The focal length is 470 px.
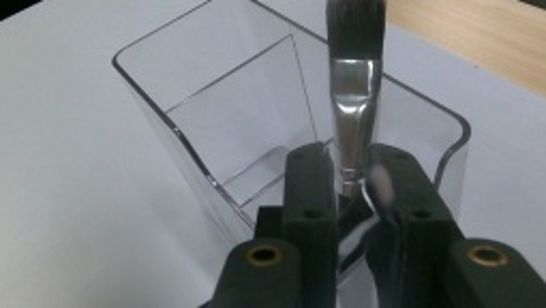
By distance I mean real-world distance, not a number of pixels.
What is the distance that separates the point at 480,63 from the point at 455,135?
21.5 centimetres

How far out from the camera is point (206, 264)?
23.1cm

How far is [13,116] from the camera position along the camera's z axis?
1.173 feet

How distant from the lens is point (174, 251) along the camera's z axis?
0.791 ft

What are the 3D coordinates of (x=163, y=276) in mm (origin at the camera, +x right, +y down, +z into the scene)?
(-53, 61, 233)

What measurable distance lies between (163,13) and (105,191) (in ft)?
0.625

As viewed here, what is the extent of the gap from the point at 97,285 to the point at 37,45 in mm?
270

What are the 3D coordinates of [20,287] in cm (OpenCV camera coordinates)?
(-13.1, 7.0, 25.0)

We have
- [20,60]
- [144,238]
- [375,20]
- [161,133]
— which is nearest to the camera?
[375,20]

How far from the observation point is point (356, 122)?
0.134 metres

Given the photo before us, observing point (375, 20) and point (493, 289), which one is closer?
point (493, 289)

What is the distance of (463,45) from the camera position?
324 mm

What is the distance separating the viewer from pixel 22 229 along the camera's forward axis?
27.8 cm

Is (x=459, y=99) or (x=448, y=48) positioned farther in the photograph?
(x=448, y=48)

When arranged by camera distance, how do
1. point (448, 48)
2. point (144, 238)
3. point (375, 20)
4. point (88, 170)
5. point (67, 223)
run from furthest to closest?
point (448, 48) > point (88, 170) > point (67, 223) > point (144, 238) > point (375, 20)

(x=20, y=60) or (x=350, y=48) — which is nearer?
(x=350, y=48)

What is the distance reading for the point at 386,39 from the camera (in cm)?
31.2

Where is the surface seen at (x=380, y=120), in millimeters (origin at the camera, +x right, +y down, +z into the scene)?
(33, -10, 142)

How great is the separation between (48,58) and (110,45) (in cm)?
5.6

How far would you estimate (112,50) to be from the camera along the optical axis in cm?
38.6

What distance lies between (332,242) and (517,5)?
0.342 meters

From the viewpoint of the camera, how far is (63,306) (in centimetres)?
23.6

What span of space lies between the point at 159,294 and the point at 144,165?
89mm
